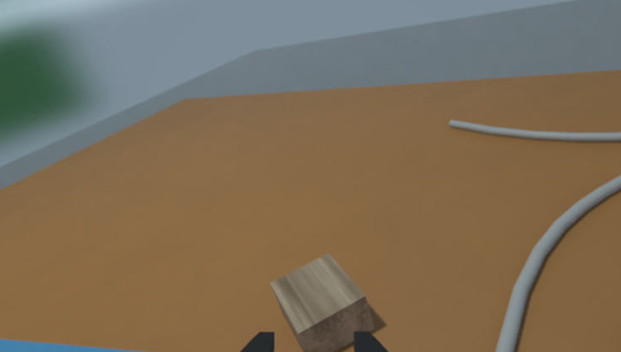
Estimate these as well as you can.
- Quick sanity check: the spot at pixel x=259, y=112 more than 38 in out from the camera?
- No
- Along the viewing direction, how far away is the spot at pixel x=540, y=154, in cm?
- Somewhere near 30.5 cm.
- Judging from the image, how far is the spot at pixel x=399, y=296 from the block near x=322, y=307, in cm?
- That's roughly 4.9 cm.
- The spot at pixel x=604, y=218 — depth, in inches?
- Estimated at 9.0 in.
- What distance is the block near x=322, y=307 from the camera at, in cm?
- It's 19.5 cm away.
